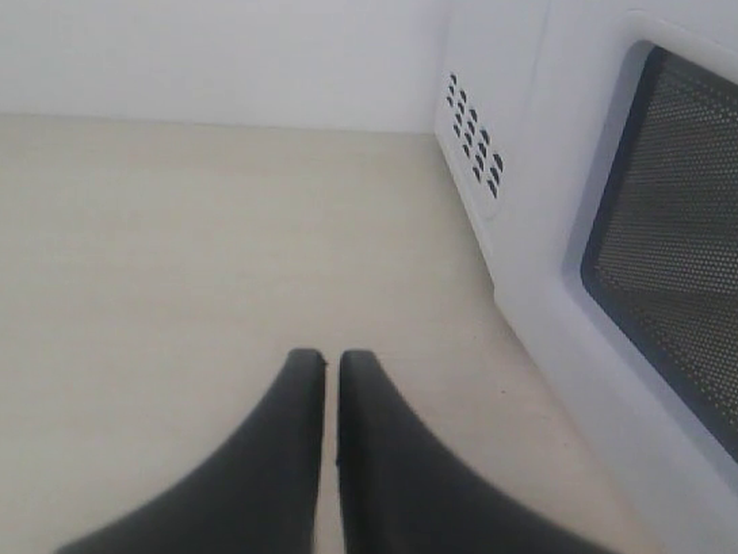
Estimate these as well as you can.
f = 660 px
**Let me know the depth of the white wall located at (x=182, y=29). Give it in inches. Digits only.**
22.5

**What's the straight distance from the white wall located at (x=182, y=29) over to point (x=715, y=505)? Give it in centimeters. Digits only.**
52.2

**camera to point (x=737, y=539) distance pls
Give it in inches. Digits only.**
10.0

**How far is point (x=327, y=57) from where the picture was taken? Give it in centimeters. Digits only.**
59.7

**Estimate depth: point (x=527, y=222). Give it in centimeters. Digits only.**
39.1

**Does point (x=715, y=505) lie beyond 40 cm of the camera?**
no

